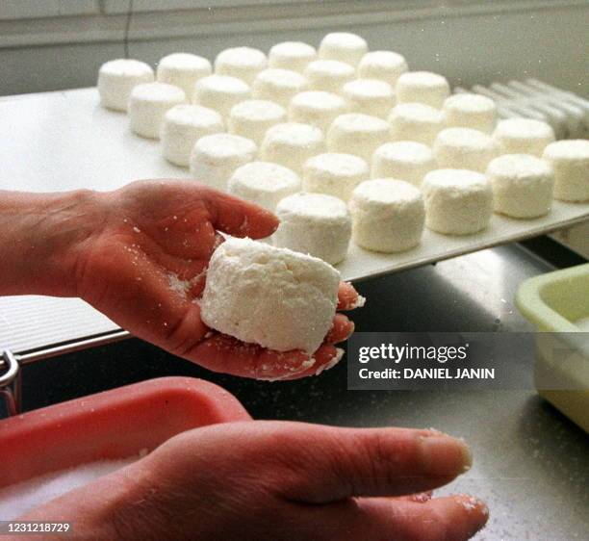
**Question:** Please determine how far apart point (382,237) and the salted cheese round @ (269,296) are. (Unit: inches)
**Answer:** 9.2 in

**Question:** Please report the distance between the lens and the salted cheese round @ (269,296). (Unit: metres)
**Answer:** 0.621 m

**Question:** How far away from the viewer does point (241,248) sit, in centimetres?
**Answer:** 63.1 cm

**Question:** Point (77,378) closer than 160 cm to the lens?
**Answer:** yes

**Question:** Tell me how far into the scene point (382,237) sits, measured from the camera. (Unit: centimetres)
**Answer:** 84.1 cm

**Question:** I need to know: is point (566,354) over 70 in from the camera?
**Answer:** no

